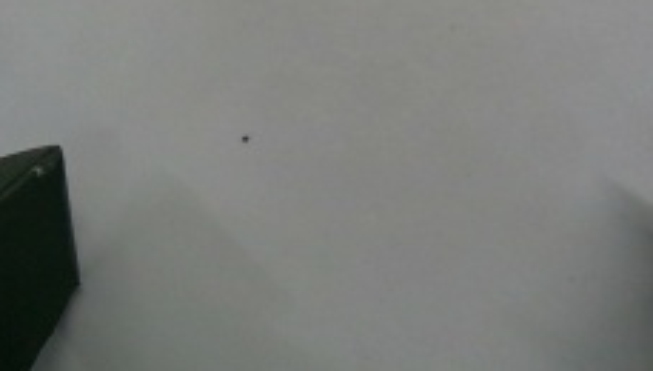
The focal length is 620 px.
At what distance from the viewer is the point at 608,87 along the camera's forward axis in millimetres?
110

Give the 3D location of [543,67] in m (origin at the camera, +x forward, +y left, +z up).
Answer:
(0.111, -0.039, 0.022)

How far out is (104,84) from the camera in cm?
11.0

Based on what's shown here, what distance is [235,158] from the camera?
0.10 metres

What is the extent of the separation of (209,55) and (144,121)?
17 millimetres

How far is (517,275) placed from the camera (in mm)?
98

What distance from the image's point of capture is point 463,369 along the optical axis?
3.69 inches

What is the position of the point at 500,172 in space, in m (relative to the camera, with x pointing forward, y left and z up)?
(0.104, -0.029, 0.002)

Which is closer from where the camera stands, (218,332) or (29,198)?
(29,198)

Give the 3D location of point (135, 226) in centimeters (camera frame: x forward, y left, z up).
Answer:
(10.1, 3.1, -0.6)

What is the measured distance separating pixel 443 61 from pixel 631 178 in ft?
0.12

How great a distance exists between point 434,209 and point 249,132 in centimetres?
3.4

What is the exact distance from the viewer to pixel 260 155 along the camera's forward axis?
0.10 m

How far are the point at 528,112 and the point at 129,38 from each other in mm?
74

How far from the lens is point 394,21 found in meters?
0.11

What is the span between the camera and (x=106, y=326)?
0.313 ft

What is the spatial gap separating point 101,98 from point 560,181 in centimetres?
8.0

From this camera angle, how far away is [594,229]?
0.331ft

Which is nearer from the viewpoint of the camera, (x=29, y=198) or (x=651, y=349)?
(x=29, y=198)

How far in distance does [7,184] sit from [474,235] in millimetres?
68
